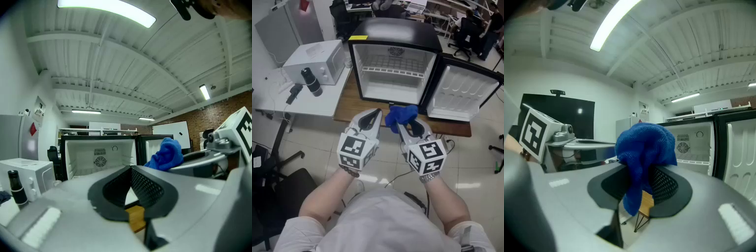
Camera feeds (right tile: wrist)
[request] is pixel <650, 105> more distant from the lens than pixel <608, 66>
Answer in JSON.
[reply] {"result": true}
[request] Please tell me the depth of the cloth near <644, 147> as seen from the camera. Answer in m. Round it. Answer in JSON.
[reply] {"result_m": 0.1}
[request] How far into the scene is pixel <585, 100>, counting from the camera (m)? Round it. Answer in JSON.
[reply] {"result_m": 1.1}
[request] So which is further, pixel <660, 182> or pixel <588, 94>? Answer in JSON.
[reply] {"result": "pixel <588, 94>"}
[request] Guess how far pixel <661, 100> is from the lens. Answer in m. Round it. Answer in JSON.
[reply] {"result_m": 3.7}
